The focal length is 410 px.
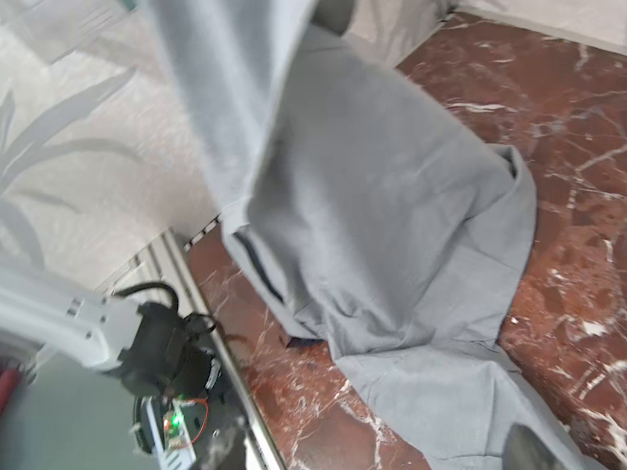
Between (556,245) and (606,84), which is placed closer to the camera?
(556,245)

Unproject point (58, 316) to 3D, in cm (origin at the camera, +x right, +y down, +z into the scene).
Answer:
(-23.3, 7.0, 42.3)

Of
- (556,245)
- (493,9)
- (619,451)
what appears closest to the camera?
(619,451)

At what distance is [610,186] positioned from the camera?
45.7 centimetres

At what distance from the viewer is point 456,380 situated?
0.41 meters

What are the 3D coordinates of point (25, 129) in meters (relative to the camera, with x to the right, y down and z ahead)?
(-0.407, -0.145, 0.645)

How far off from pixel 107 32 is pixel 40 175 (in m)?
0.23

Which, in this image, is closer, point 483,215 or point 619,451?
point 619,451

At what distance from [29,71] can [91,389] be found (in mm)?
441

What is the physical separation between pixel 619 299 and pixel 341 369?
31.5cm

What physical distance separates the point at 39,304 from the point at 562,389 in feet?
1.65

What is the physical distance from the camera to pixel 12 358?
809 mm

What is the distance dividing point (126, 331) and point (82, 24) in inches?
16.19

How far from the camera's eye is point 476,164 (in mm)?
443

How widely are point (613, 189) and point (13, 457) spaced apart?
0.91 meters

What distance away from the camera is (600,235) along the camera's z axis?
0.43 metres

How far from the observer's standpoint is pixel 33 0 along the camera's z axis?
1.858 ft

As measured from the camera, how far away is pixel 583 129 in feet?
1.69

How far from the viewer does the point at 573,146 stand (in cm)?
50.8

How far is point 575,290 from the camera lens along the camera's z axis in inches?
16.52

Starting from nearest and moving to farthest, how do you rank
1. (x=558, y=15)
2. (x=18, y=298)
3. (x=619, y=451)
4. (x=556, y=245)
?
(x=619, y=451) → (x=18, y=298) → (x=556, y=245) → (x=558, y=15)

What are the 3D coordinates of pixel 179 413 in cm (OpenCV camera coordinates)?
(-16.8, 21.6, 57.6)
